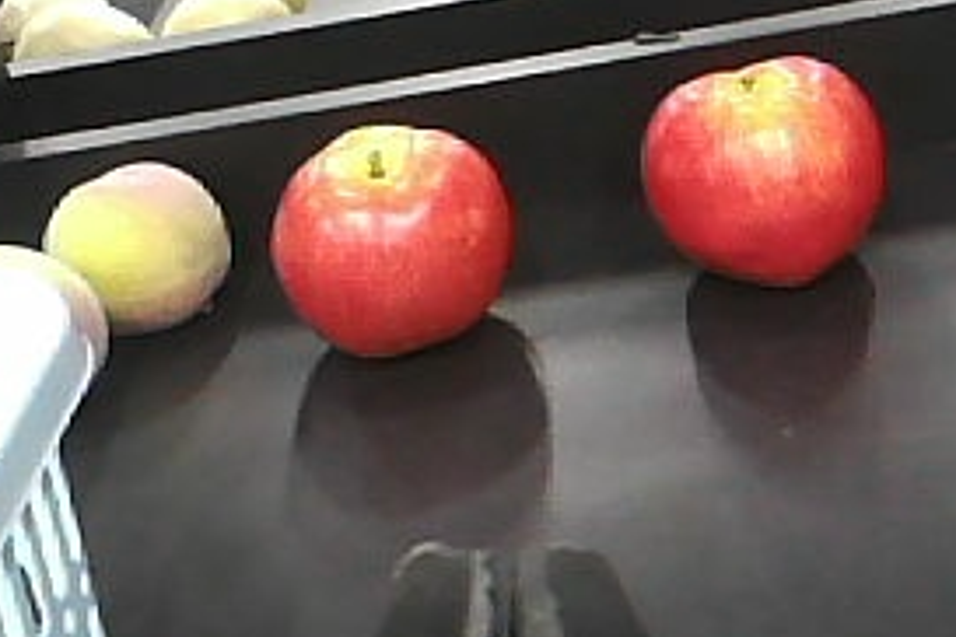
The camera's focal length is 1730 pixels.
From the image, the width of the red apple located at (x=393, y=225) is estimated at 3.8 in.
